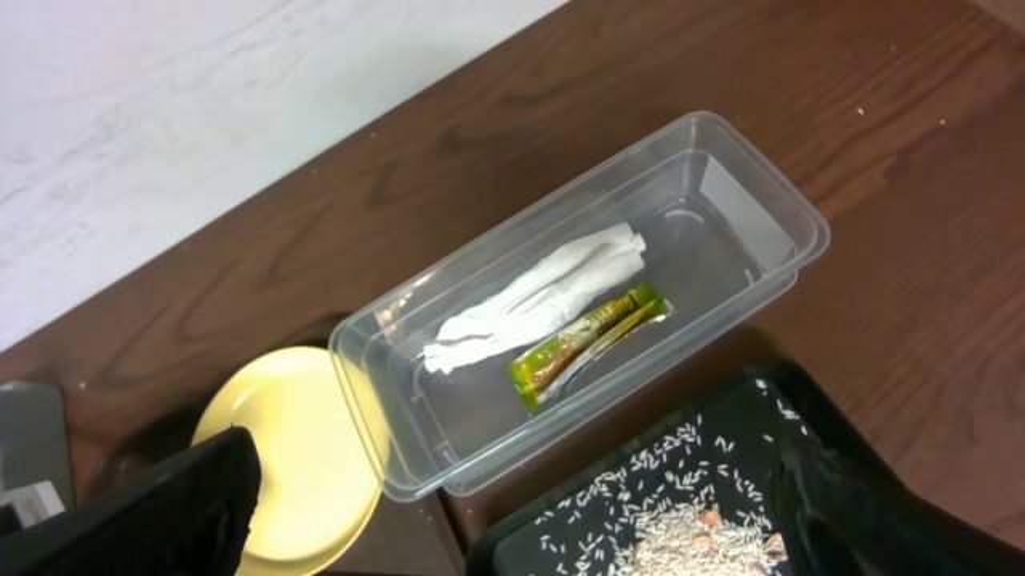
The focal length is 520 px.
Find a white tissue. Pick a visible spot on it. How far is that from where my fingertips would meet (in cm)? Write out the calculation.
Where the fingertips would meet: at (506, 476), depth ≈ 9.5 cm
White tissue: at (596, 261), depth ≈ 41.9 cm
Forward = object depth - fingertip depth = 41.9 - 9.5 = 32.4 cm
Right of the fingertips ≈ 7.2 cm
Down from the fingertips ≈ -5.4 cm
Straight-line distance = √(forward² + right² + down²) = √(32.4² + 7.2² + (-5.4)²) = 33.6 cm
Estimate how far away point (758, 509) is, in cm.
35.7
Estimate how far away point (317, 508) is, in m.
0.427
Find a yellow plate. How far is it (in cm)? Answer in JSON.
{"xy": [279, 399], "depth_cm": 46.7}
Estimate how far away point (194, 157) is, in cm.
49.3
